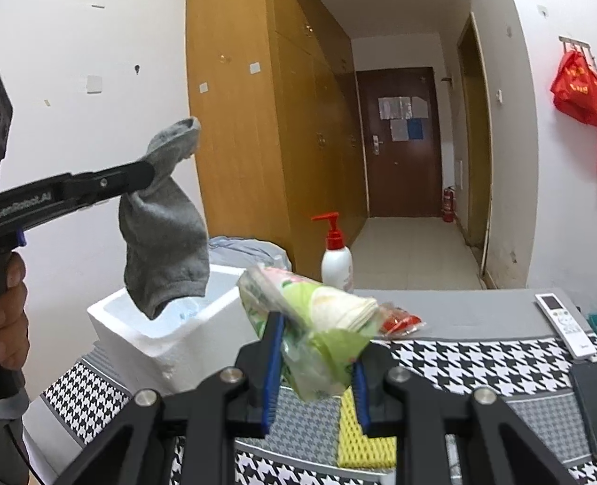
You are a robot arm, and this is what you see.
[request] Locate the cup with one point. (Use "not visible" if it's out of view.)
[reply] not visible
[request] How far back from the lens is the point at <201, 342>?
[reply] around 24.3 cm
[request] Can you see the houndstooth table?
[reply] yes
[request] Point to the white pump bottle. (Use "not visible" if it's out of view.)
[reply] <337, 260>
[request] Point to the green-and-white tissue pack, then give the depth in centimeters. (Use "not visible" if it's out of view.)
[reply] <314, 316>, 10.8 cm
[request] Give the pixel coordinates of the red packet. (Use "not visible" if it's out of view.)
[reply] <401, 318>
